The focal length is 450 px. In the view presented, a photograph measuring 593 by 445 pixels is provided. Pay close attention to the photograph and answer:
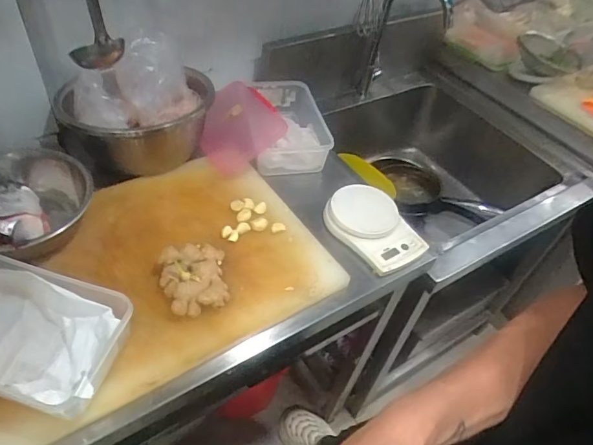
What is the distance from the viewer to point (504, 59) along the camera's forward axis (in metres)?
1.37

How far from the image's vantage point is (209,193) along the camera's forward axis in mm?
866

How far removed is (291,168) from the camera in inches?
37.22

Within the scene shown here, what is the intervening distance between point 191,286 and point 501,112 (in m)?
1.02

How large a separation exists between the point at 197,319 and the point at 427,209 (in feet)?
2.88

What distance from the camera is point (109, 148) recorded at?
804 millimetres

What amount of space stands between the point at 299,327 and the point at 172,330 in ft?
0.62

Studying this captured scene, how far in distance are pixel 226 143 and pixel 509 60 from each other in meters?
0.95

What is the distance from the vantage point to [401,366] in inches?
54.80

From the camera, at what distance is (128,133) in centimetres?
77.7

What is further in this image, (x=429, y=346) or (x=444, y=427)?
(x=429, y=346)

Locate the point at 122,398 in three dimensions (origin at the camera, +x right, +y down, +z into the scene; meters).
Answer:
(-0.224, 0.227, 0.574)

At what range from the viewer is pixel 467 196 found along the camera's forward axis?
4.568ft

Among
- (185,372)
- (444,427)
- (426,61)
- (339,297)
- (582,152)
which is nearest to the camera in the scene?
(444,427)

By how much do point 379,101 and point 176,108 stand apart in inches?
25.85

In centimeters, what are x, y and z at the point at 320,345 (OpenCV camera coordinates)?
(4.4, 23.2, 85.9)

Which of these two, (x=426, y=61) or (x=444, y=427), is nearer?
(x=444, y=427)

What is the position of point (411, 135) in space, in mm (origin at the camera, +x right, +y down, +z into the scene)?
(373, -283, 1496)

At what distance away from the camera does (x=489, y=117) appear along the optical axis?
1.29m

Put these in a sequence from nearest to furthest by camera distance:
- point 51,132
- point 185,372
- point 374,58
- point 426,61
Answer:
point 185,372
point 51,132
point 374,58
point 426,61

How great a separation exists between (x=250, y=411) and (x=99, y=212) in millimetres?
835

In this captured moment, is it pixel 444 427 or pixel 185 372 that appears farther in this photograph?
pixel 185 372

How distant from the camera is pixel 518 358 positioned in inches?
15.09
